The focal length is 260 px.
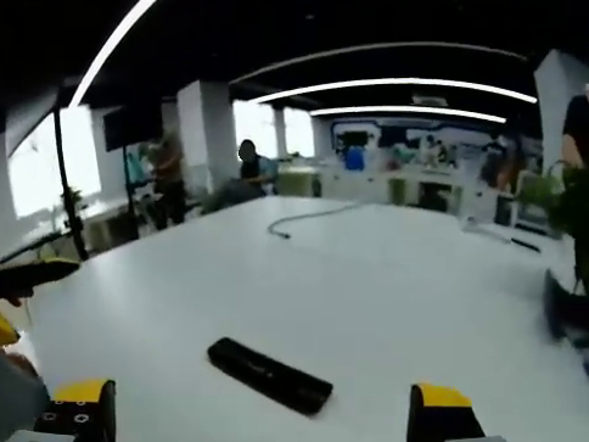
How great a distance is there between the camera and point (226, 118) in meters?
3.783

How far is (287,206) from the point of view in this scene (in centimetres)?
106.8

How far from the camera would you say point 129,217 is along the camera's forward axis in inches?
71.28

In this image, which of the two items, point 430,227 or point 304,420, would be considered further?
point 430,227

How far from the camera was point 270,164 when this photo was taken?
2829 millimetres

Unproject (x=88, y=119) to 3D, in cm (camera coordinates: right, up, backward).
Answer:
(-294.9, 169.1, -272.6)

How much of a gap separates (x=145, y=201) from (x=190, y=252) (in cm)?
175.2

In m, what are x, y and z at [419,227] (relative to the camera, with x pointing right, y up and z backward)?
(0.390, -0.007, -0.738)

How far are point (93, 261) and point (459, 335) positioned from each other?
878 millimetres

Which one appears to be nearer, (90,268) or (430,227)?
(90,268)

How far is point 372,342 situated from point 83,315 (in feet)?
1.568

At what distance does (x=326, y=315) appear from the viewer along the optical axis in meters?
0.342

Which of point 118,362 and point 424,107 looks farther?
point 424,107

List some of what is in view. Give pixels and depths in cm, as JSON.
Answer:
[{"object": "table", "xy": [380, 301], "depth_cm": 37.0}]

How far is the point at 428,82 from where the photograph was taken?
367.1cm

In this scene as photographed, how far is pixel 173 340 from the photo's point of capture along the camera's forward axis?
0.287m

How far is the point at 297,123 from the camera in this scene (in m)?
5.726

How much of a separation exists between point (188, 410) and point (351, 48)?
154.90 inches
